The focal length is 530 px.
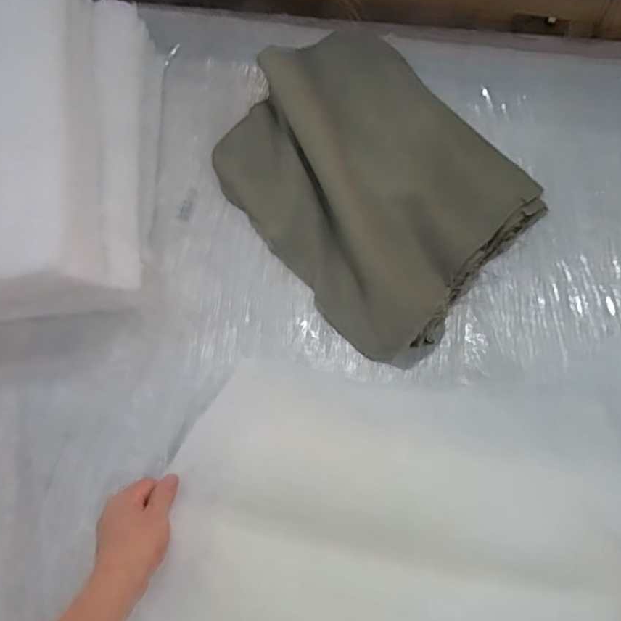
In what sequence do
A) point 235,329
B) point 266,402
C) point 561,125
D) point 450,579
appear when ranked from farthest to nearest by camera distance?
point 561,125
point 235,329
point 266,402
point 450,579

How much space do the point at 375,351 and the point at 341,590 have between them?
11.45 inches

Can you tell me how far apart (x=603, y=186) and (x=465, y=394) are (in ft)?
1.284

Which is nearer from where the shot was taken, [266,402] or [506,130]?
[266,402]

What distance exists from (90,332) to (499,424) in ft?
1.888

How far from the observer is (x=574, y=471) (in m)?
0.628

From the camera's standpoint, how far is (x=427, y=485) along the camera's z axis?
63.7 centimetres

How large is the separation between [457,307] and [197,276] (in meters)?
0.381

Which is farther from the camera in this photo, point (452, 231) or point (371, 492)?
point (452, 231)

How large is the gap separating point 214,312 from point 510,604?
0.517 metres

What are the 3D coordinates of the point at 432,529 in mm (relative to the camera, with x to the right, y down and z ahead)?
(141, 254, 607)

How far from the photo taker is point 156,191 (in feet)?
2.758

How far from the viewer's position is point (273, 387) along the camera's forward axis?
0.700 meters

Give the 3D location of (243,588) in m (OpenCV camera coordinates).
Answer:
(-0.074, 0.307, 0.580)

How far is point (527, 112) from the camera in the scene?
867 mm

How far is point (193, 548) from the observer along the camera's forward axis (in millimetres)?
588

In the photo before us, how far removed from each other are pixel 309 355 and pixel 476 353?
227 mm

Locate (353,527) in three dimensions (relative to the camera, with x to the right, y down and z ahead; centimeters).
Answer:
(5.1, 25.5, 61.7)

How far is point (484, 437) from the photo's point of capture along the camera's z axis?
66.4cm

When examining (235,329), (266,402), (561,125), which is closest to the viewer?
(266,402)

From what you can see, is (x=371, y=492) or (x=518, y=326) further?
(x=518, y=326)

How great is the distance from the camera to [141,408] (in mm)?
716

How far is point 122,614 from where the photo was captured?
0.483m
